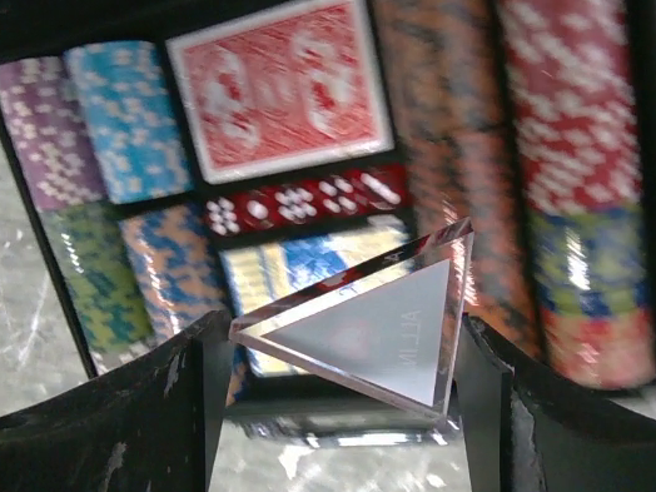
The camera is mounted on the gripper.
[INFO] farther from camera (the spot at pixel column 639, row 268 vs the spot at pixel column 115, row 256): the spot at pixel column 115, row 256
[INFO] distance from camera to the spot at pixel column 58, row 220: 26.7 centimetres
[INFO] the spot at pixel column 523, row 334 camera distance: 21.3 centimetres
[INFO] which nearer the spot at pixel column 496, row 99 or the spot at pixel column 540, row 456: the spot at pixel column 540, row 456
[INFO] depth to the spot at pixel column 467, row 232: 13.4 centimetres
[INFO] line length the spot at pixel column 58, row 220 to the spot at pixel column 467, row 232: 21.0 centimetres
